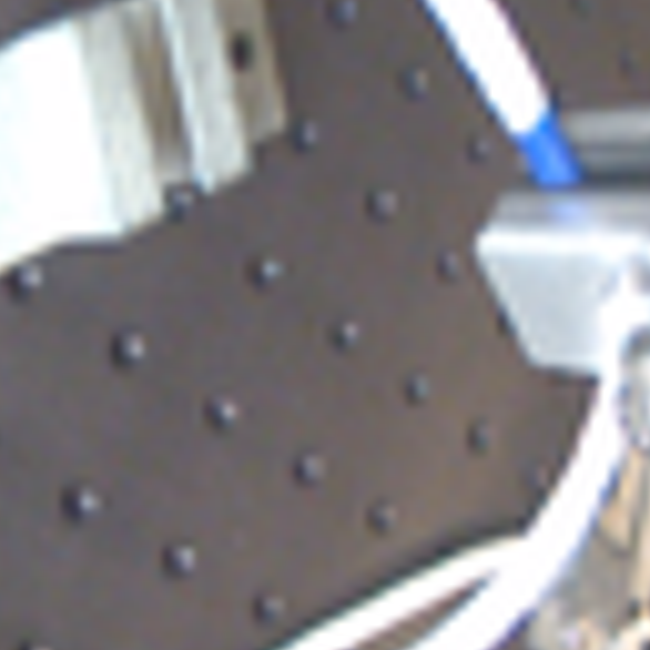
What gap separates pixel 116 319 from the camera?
7.70 inches

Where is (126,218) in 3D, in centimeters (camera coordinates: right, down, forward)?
(-3.2, -1.3, 17.0)

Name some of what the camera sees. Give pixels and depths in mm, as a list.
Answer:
- fixture (66, 126): 169 mm

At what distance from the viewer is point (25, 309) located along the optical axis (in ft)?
0.605

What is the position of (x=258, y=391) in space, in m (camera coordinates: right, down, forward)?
(-0.013, 0.010, 0.216)

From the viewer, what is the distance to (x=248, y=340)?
8.43 inches

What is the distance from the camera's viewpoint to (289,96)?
0.218 meters

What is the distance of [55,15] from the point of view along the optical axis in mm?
185

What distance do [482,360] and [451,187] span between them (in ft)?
0.107

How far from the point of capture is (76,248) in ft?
0.623

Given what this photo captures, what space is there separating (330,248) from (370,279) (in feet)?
0.040

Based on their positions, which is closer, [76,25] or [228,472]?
[76,25]

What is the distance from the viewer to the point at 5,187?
176mm

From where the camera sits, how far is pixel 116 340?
195 mm

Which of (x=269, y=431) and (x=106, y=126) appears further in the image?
(x=269, y=431)

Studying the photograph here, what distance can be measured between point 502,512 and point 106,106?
0.139 meters

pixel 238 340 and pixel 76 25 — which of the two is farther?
pixel 238 340

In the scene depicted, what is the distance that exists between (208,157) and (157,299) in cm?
3.2
